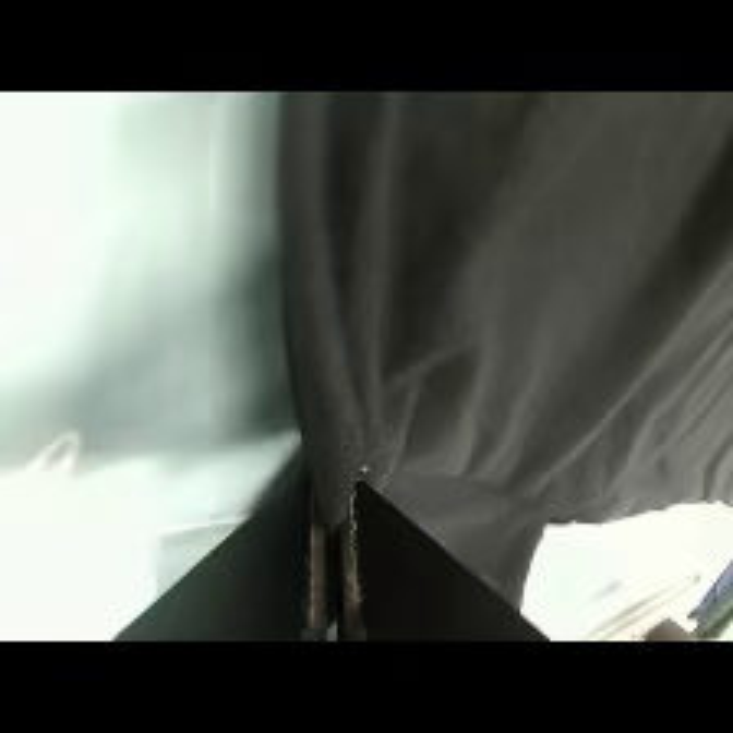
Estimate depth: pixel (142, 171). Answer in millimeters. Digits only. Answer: 116
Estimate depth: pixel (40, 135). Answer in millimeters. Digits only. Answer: 104
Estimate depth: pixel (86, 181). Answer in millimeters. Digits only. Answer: 111
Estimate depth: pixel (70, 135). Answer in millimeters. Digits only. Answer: 107
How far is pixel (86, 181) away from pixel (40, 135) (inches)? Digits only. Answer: 0.4
